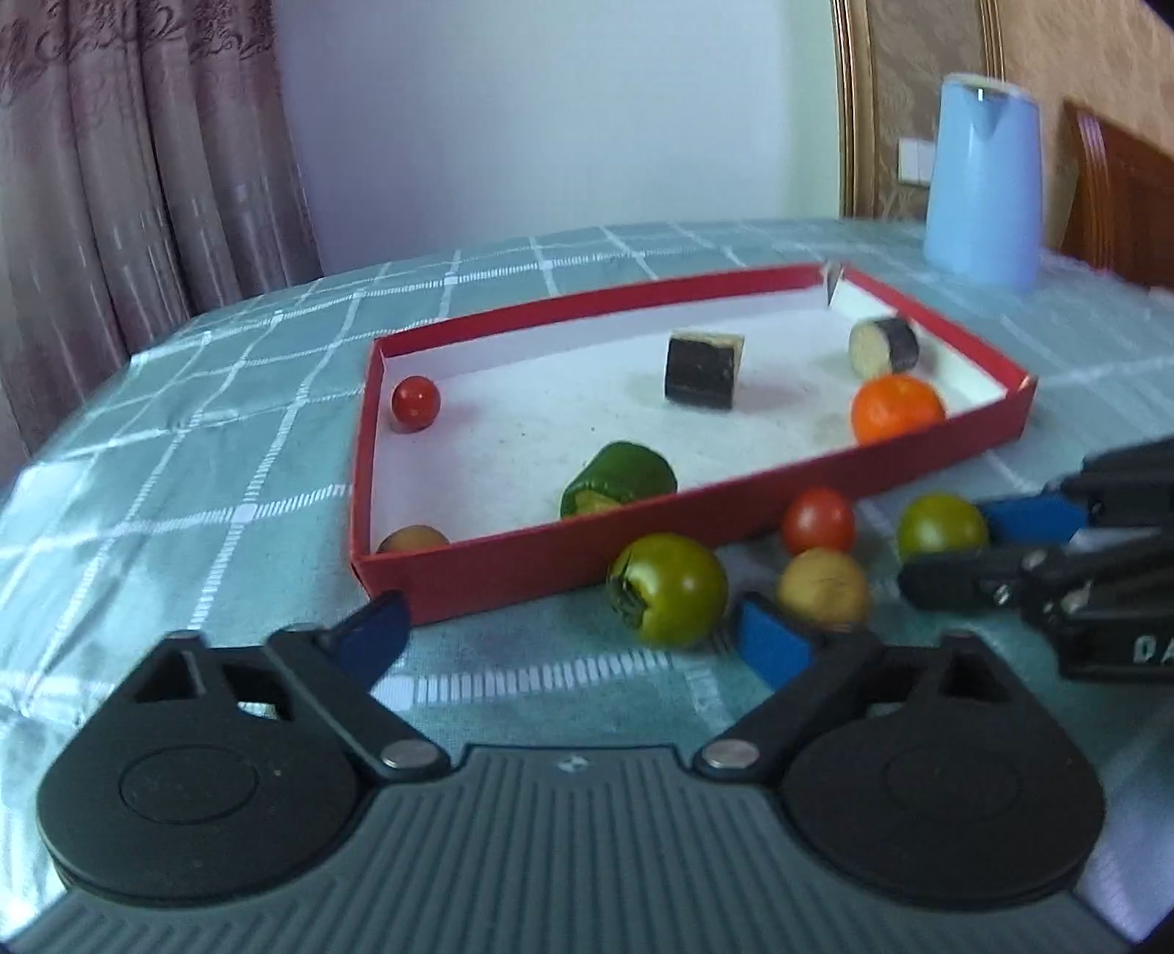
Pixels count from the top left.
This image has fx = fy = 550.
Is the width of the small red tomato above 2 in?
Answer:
No
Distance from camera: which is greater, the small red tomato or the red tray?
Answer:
The small red tomato
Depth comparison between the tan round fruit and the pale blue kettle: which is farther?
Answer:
The pale blue kettle
